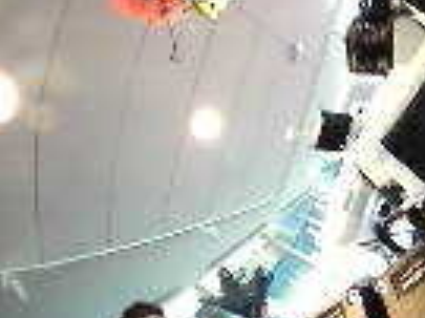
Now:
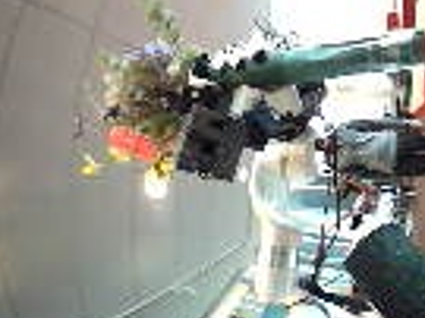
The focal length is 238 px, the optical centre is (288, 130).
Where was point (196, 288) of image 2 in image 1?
[220, 231]
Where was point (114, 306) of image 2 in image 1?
[138, 233]
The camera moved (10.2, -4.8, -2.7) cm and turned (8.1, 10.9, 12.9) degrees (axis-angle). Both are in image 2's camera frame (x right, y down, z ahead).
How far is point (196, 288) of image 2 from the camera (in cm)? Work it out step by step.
In image 1: (220, 231)
Lens distortion: too large to triangulate
Depth ≈ 232.4 cm
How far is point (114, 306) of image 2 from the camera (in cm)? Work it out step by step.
In image 1: (138, 233)
Lens distortion: too large to triangulate
Depth ≈ 128.1 cm
